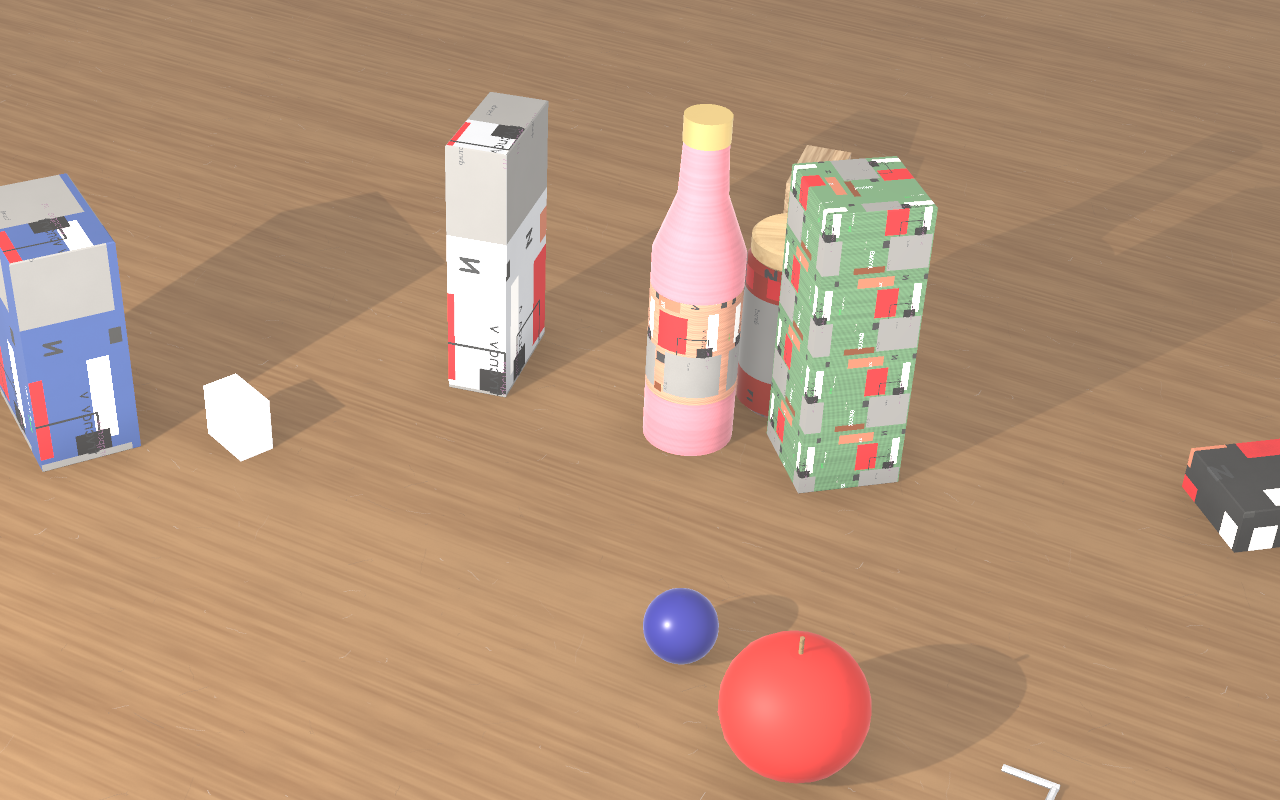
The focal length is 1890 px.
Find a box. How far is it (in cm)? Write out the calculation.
Position in the image: (63, 326)
Opposite edges: (40, 178), (76, 462)
Size in pixels = sqrt((76 - 40)^2 + (462 - 178)^2) = 286 px
True size: about 18.1 cm
Distance from the camera = focal length * true size / size in pixels = 1890 * 18.1 / 286 = 119.6 cm
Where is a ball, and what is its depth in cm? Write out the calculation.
Position in the image: (680, 626)
Opposite edges: (643, 626), (718, 626)
Size in pixels = 718 - 643 = 75 px
True size: about 4.2 cm
Distance from the camera = focal length * true size / size in pixels = 1890 * 4.2 / 75 = 105.8 cm
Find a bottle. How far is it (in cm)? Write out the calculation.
Position in the image: (696, 297)
Opposite edges: (651, 276), (744, 283)
Size in pixels = sqrt((744 - 651)^2 + (283 - 276)^2) = 93 px
True size: about 5.9 cm
Distance from the camera = focal length * true size / size in pixels = 1890 * 5.9 / 93 = 119.9 cm
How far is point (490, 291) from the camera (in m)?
1.248
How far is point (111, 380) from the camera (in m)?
1.190
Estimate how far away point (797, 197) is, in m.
1.154
